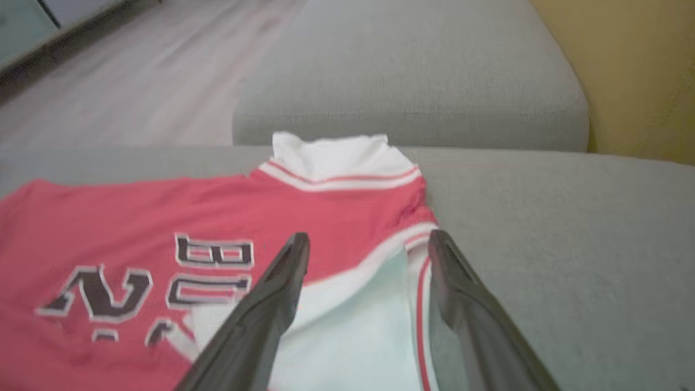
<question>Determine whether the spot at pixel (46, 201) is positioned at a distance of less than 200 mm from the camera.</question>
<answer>No</answer>
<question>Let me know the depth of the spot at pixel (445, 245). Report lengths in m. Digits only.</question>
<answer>0.096</answer>
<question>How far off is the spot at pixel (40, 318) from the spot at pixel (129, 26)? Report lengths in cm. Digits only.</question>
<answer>276.2</answer>
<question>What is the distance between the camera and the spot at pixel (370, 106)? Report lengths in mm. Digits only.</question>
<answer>438</answer>
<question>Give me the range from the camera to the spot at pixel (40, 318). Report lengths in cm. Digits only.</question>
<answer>20.6</answer>
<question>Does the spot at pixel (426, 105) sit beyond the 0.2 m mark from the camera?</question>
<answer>Yes</answer>
